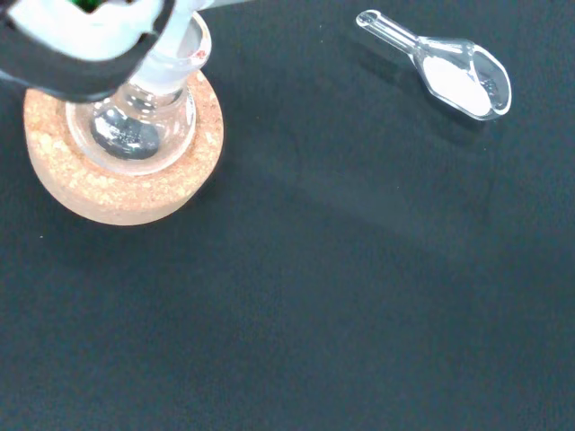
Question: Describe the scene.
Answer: A clear glass flask sits on a round cork ring at the upper left, partly covered by the gripper. A clear glass scoop-like vessel holding something white lies at the upper right. The dark surface is otherwise mostly empty.

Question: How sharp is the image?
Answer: Slightly soft and grainy

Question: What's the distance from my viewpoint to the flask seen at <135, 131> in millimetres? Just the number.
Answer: 215

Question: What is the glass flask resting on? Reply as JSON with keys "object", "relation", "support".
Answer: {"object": "glass flask", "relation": "on", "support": "cork ring"}

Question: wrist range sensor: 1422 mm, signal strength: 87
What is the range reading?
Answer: 1422 mm

